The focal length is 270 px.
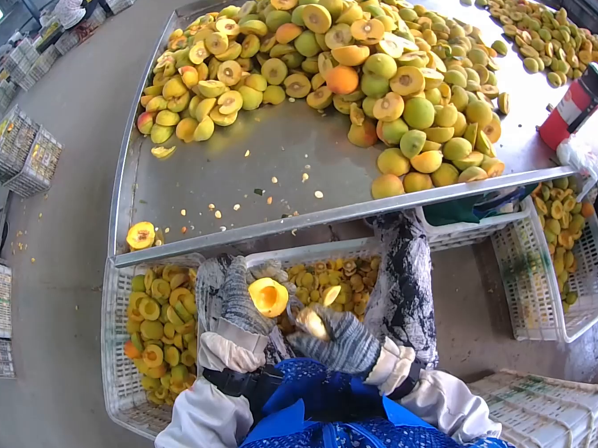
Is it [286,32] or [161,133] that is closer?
[286,32]

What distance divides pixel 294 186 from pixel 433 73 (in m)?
0.353

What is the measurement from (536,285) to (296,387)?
765 millimetres

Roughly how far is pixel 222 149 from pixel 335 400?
51.5 centimetres

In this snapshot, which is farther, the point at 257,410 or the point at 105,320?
the point at 105,320

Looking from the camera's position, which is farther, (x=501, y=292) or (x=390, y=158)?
(x=501, y=292)

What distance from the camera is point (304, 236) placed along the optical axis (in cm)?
87.1

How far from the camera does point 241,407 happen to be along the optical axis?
28.4 centimetres

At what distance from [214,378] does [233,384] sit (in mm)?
25

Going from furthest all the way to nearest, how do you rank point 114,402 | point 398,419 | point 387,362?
point 114,402
point 387,362
point 398,419

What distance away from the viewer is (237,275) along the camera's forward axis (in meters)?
0.360

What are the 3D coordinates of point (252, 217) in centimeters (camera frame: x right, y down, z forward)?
(-8.3, -1.2, 48.8)

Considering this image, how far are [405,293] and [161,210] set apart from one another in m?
0.500

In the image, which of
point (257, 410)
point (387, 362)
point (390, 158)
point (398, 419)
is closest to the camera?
point (398, 419)

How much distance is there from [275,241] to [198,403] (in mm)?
544

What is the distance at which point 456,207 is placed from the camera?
22.09 inches

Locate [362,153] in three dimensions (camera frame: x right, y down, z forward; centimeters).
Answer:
(12.3, -13.7, 50.8)

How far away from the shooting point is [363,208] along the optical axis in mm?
413

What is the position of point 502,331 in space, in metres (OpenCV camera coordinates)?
(0.690, 0.366, 0.688)

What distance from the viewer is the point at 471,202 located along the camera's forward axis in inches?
20.72

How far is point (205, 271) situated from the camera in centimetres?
50.2

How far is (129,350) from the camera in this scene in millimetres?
635

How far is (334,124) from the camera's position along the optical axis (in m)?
0.549
